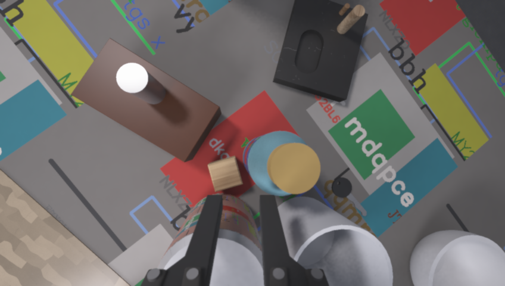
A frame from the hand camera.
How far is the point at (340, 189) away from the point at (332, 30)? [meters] 0.180 m
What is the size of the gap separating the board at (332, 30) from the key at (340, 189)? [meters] 0.089 m
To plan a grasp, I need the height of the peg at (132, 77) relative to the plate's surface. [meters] 0.041 m
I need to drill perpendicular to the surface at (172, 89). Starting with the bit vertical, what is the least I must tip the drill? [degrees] 0 degrees
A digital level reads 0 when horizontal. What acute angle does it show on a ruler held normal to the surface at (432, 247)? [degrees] 6 degrees
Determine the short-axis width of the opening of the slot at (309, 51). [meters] 0.027 m
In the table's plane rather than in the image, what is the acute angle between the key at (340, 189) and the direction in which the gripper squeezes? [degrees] 58 degrees
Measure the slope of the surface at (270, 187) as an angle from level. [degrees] 64 degrees
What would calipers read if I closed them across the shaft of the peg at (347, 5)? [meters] 0.005 m
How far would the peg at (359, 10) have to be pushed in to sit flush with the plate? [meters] 0.033 m
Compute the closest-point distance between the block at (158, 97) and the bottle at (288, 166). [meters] 0.043 m
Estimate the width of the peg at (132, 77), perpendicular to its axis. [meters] 0.021 m
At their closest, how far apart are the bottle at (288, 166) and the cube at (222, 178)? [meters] 0.007 m
